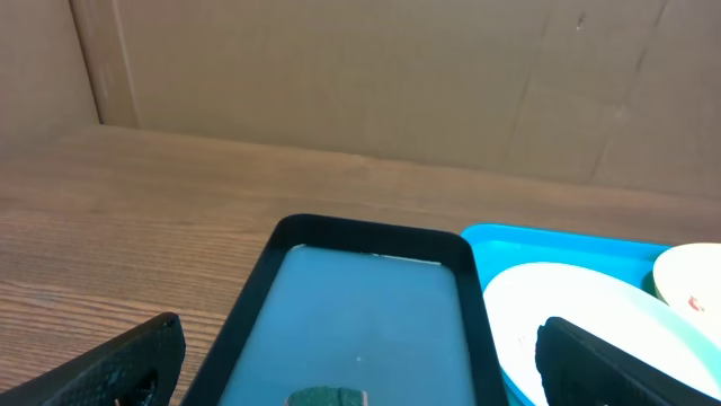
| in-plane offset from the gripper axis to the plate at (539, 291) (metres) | right by 0.166 and down by 0.152 |
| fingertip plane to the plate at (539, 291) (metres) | 0.200 |
